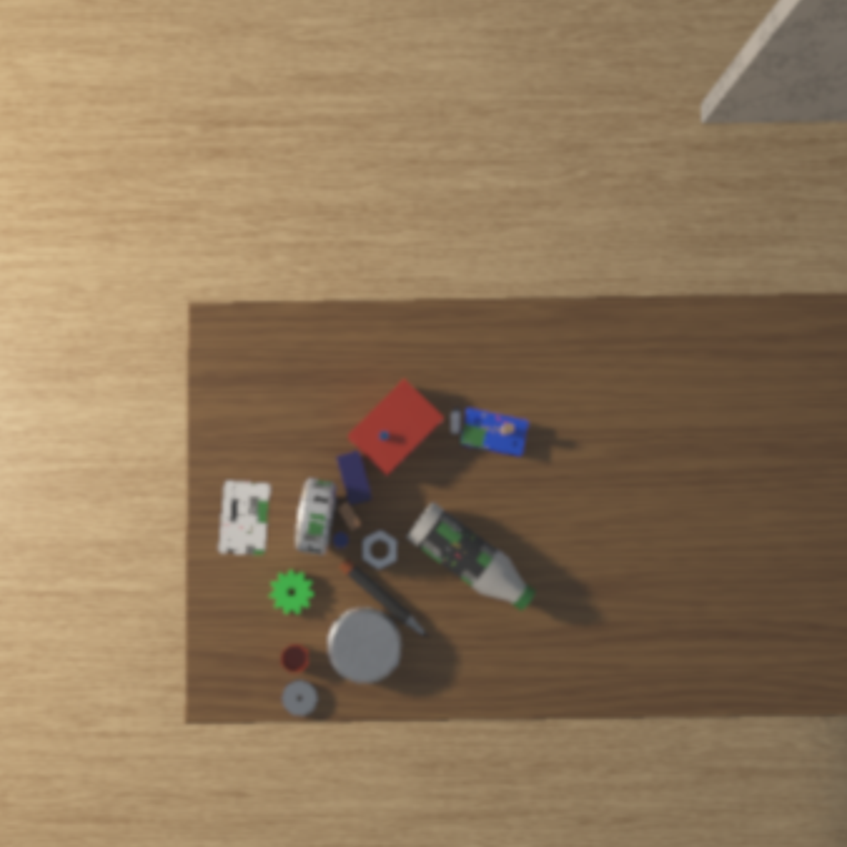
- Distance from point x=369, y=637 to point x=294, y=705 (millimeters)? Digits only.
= 121
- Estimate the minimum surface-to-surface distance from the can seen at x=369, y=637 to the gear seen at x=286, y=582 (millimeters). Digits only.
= 37
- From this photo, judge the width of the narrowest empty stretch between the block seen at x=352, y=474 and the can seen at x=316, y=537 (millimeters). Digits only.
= 9
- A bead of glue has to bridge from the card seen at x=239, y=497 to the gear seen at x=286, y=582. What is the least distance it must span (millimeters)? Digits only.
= 30
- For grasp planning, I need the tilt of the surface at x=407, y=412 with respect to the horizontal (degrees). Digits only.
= 0
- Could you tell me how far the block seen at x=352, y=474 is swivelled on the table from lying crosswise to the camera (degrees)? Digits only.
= 74
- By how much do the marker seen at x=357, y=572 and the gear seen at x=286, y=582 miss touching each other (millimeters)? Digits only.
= 37
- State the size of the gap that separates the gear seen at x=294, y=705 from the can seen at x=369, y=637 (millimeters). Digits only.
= 35
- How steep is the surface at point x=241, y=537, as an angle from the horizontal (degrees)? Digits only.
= 0
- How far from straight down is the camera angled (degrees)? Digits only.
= 10
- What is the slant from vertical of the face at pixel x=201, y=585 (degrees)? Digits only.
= 90
